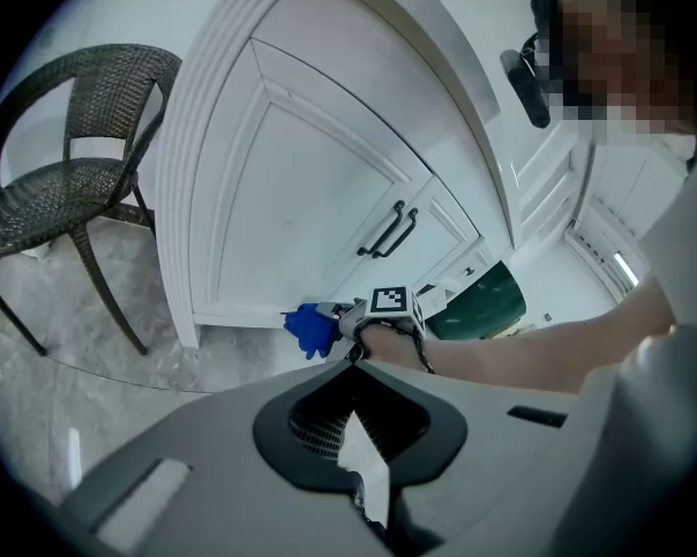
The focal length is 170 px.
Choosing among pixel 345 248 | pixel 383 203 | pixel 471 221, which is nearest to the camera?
pixel 383 203

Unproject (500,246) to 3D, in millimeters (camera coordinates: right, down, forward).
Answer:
(566, -121, 515)

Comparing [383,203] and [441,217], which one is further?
[441,217]

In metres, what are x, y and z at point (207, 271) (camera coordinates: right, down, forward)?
(-0.237, -0.011, 0.248)

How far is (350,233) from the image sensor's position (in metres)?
0.291

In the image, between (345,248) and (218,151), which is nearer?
(218,151)

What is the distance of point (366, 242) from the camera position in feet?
1.042

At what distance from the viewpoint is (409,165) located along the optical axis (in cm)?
21.7

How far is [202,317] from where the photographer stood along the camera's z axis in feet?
1.075

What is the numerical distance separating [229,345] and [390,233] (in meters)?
0.581

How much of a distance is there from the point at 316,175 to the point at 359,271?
0.223 m

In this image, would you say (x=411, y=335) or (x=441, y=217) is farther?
(x=441, y=217)

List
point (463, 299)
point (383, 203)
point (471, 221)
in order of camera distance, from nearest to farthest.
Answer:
point (383, 203), point (471, 221), point (463, 299)

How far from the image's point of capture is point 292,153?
16.9 cm

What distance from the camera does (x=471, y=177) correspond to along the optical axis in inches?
9.96

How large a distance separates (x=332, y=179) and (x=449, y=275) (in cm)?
50.4

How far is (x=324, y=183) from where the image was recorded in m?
0.212

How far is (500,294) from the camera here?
0.772 meters

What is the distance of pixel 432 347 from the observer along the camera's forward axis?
18.7 centimetres

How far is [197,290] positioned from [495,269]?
1165 mm

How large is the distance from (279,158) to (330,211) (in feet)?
0.334

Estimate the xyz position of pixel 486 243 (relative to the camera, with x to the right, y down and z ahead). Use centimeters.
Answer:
(42.2, -10.7, 44.1)

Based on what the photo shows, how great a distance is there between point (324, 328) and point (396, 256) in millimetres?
218
